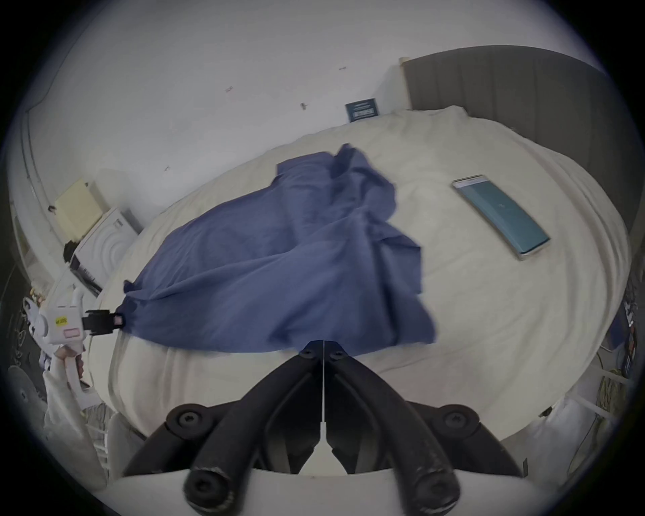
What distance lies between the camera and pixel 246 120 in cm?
84.0

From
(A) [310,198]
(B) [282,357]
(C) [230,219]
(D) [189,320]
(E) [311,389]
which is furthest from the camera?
(C) [230,219]

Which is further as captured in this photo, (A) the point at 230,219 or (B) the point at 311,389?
(A) the point at 230,219

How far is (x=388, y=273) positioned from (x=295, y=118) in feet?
3.553

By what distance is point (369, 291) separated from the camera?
0.490 feet

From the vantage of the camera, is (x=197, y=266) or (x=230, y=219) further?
(x=230, y=219)

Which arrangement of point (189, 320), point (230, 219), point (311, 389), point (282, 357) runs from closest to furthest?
point (311, 389) → point (282, 357) → point (189, 320) → point (230, 219)

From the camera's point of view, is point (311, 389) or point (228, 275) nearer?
point (311, 389)

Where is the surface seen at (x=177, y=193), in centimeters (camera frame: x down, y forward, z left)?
(-46.3, 106.2, 103.8)

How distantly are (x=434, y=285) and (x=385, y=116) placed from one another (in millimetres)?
914

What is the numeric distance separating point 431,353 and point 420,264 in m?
0.085

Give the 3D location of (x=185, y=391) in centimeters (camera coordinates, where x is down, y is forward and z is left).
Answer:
(16.1, 15.3, 16.6)

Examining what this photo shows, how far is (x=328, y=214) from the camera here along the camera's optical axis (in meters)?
0.264

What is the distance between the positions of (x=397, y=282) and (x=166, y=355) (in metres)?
0.319

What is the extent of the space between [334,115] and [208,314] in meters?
1.110

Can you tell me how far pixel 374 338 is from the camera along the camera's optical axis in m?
0.136

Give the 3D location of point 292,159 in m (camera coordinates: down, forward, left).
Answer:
(-0.206, 0.362, 0.063)

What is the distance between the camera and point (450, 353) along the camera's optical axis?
0.118m

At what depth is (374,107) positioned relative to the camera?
836 millimetres

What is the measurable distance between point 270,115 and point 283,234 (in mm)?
968

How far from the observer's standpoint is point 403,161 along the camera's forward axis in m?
0.312

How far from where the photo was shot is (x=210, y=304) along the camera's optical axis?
0.225 meters

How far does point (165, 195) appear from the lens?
105.0 centimetres
